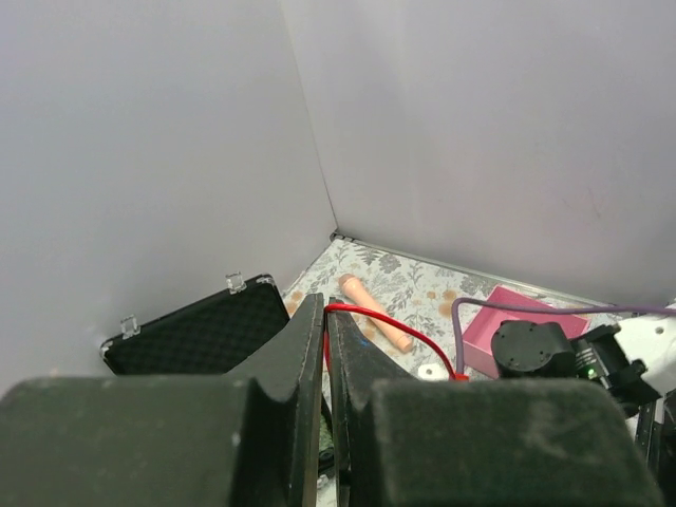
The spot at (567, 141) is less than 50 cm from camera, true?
no
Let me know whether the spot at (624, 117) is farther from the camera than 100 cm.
no
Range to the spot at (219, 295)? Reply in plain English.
That's 68.6 cm.
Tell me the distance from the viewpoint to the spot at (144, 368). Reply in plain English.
70.2 cm.
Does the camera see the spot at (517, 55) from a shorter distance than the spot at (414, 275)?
yes
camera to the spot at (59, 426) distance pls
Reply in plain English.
Roughly 3.2 cm from the viewpoint.
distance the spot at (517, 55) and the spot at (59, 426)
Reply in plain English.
Around 74.1 cm.
